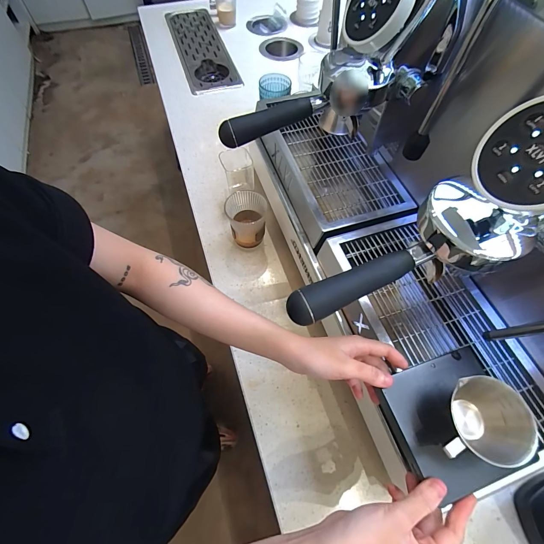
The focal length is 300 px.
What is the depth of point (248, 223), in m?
0.578
